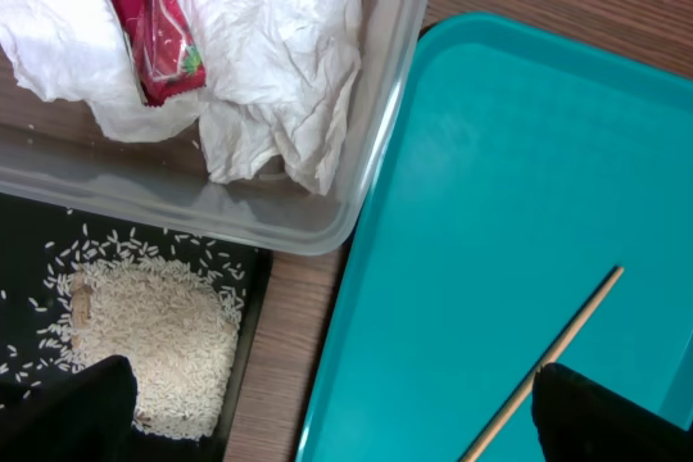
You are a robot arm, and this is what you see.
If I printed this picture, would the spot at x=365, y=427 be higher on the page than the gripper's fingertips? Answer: no
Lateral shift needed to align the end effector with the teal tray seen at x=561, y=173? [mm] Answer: 157 millimetres to the right
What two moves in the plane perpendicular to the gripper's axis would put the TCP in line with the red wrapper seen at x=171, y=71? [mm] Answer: 87 millimetres to the left, 52 millimetres up
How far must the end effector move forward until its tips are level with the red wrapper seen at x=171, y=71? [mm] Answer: 163 millimetres
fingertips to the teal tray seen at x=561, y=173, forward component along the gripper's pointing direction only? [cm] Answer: 20.7 centimetres
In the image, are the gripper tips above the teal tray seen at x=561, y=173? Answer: no
